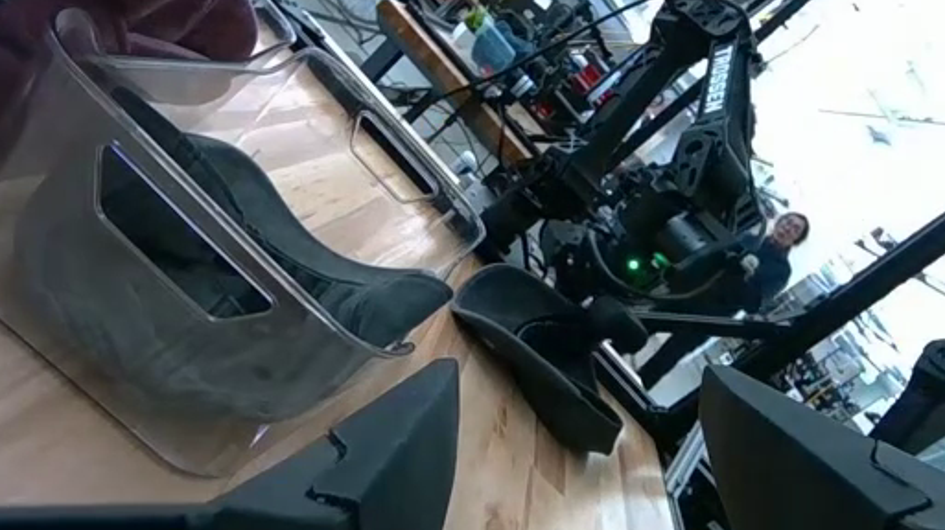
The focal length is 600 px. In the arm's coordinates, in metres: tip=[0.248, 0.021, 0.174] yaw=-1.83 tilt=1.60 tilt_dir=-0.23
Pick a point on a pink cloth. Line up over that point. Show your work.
Pink cloth: at (151, 2)
Where the gripper would land: below the image
Gap right in the image ≈ -0.184 m
Gap up in the image ≈ 0.172 m
Image right, in the arm's axes = (cos(yaw), sin(yaw)) = (cos(-1.83), sin(-1.83)) = (-0.256, -0.967)
Image up, in the arm's axes = (-sin(yaw), cos(yaw)) = (0.967, -0.256)
Move = gap right × image right + gap up × image up = -0.184 × (-0.256, -0.967) + 0.172 × (0.967, -0.256) = (0.213, 0.134) m
Target = tip + move = (0.248, 0.021) + (0.213, 0.134) = (0.461, 0.155) m
Distance to move = √(0.213² + 0.134²) = 0.252 m
Already lined up (within 0.02 m)? 0.252 ≥ 0.02, so no
